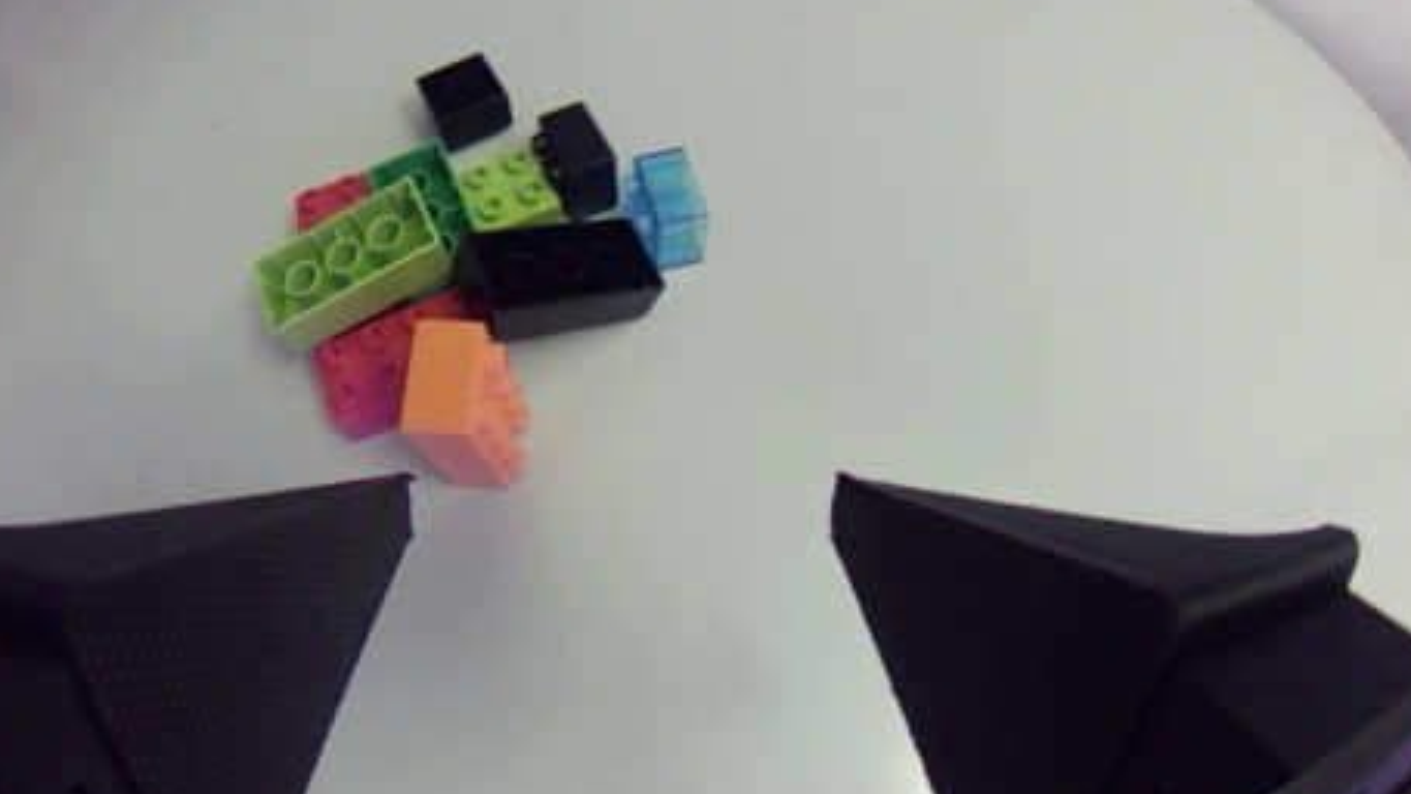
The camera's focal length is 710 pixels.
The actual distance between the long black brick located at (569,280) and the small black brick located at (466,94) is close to 107 millimeters.
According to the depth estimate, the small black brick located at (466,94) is 275 millimeters from the camera.
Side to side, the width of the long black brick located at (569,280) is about 35 millimeters.
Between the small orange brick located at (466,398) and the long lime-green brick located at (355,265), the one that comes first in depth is the small orange brick.
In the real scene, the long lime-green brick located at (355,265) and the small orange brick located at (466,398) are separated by 75 millimeters, point to point.
